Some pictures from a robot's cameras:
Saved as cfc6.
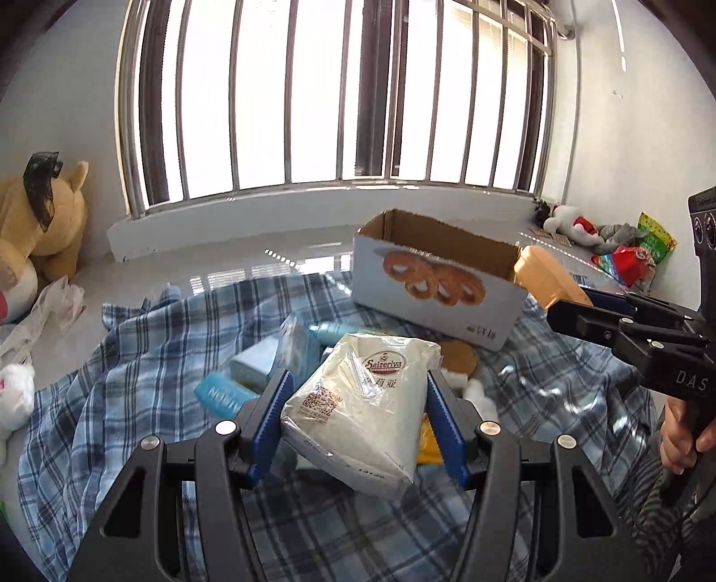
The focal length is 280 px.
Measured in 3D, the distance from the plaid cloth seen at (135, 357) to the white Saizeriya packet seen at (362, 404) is 32 cm.
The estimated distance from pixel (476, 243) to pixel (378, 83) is 45 cm.
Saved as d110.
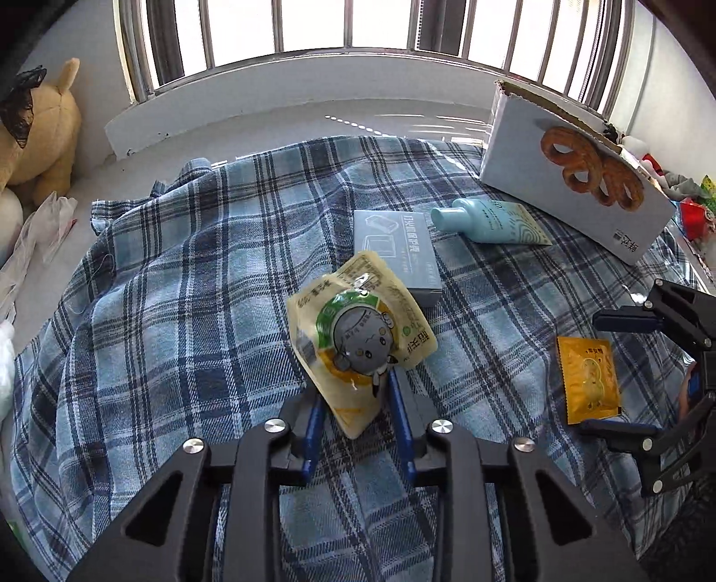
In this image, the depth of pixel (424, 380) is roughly 13 cm.
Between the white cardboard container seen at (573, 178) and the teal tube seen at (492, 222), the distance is 11 cm.
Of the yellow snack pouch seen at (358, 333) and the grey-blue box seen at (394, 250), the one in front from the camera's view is the yellow snack pouch.
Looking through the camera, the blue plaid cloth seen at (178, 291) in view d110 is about 14 cm away.
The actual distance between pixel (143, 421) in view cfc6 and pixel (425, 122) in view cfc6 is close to 78 cm.
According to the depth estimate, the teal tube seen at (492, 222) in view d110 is 17 cm from the camera.
